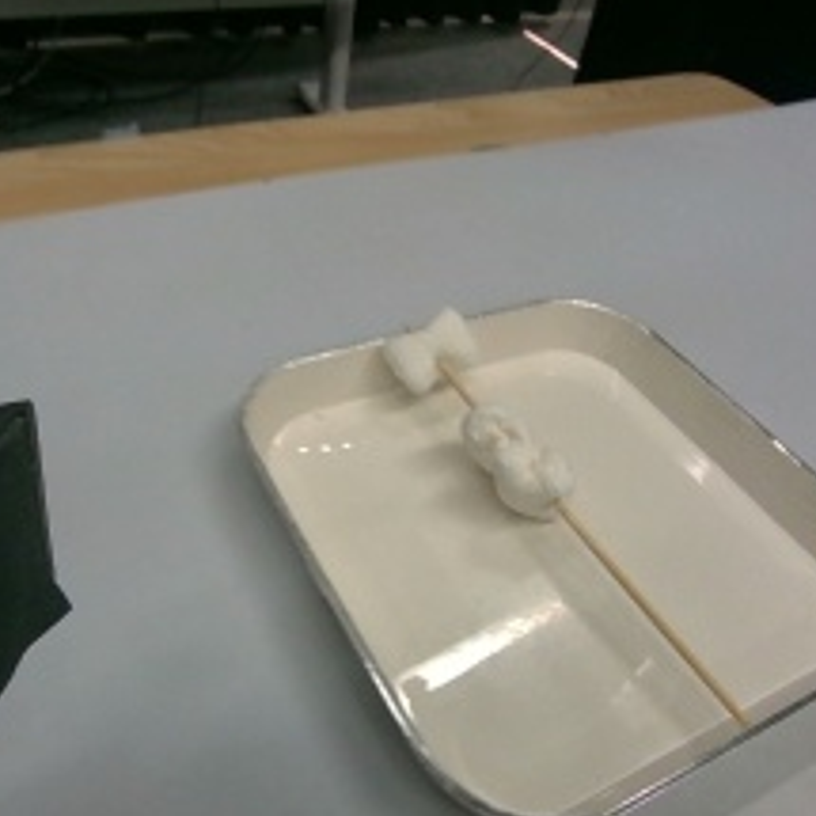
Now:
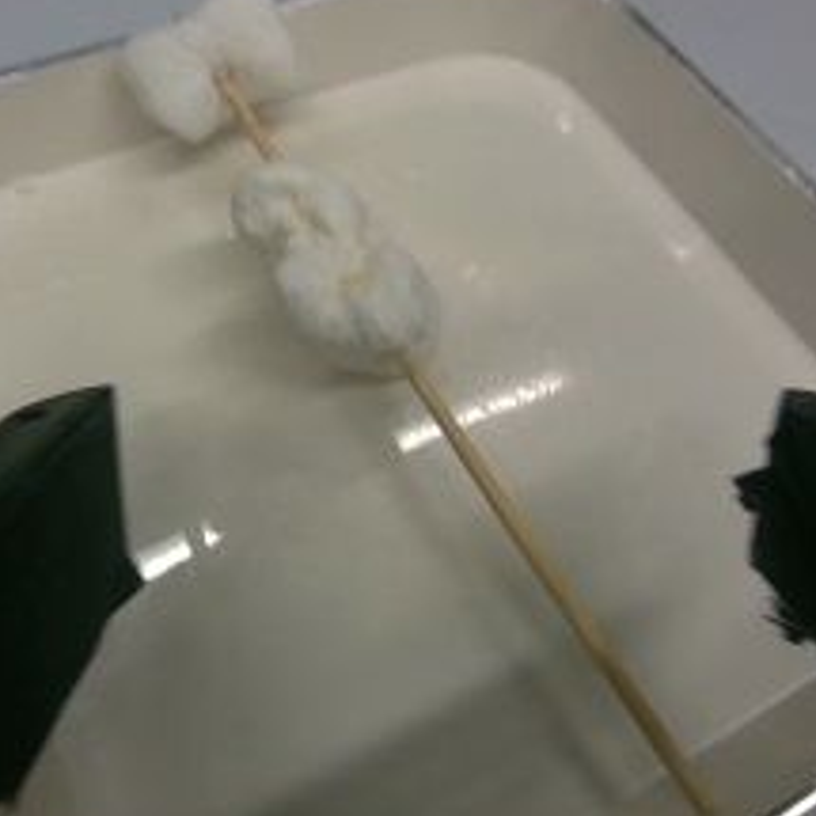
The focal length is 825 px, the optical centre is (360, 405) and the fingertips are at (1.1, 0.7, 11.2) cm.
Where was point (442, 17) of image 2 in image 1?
[545, 330]
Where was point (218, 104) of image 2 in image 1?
[436, 373]
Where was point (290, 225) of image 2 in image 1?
[498, 435]
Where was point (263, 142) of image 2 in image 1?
[466, 394]
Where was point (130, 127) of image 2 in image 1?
[377, 384]
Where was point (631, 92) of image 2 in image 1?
[655, 376]
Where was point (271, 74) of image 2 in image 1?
[465, 359]
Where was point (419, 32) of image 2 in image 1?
[533, 338]
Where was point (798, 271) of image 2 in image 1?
[762, 475]
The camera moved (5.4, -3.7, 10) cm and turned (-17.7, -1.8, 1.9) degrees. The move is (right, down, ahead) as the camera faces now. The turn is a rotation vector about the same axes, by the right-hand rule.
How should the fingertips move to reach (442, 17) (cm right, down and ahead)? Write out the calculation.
Match in image 1: (545, 330)
Lens distortion: small
With the camera's turn undone = (545, 330) rotated by (17.7, 1.8, -1.9) degrees = (582, 47)
Shift in x = 582 − 442 = 140 px
Pixels from centre = 582 − 360 = 222 px
Depth = (focal length × move right − pixels from centre × move ahead) / shift = (825 × 5.4 − 222 × 10) / 140 = (4455 − 2220) / 140 = 2235 / 140 = 16.0 cm
Right of the camera = (x − centre x) × depth / focal length = (442 − 360) × 16.0 / 825 = 1.6 cm
Down from the camera = (y − centre y) × depth / focal length = (17 − 405) × 16.0 / 825 = -7.5 cm
From the fingertips = (right, down, depth) − fingertips = (1.6, -7.5, 16.0) − (1.1, 0.7, 11.2) = (0.5, -8.2, 4.8) cm
Would closing now pinch that exact spot? no
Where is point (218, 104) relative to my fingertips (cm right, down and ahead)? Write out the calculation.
Match in image 1: (436, 373)
Lens distortion: small
With the camera's turn undone = (436, 373) rotated by (17.7, 1.8, -1.9) degrees = (462, 102)
Shift in x = 462 − 218 = 244 px
Pixels from centre = 462 − 360 = 102 px
Depth = (focal length × move right − pixels from centre × move ahead) / shift = (825 × 5.4 − 102 × 10) / 244 = (4455 − 1020) / 244 = 3435 / 244 = 14.1 cm
Right of the camera = (x − centre x) × depth / focal length = (218 − 360) × 14.1 / 825 = -2.4 cm
Down from the camera = (y − centre y) × depth / focal length = (104 − 405) × 14.1 / 825 = -5.1 cm
From the fingertips = (right, down, depth) − fingertips = (-2.4, -5.1, 14.1) − (1.1, 0.7, 11.2) = (-3.5, -5.8, 2.9) cm
Would closing now pinch that exact spot? no
